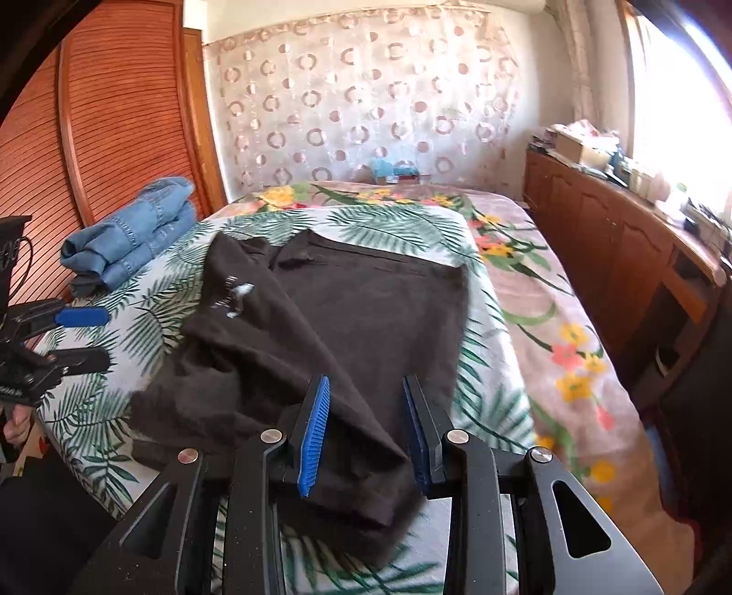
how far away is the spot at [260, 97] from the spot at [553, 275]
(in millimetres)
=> 2202 millimetres
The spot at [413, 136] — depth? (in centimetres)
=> 171.8 centimetres
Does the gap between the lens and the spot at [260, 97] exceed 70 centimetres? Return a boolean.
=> True
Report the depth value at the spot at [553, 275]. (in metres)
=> 0.741 metres
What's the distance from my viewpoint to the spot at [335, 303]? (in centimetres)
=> 27.8 centimetres
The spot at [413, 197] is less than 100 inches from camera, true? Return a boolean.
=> True
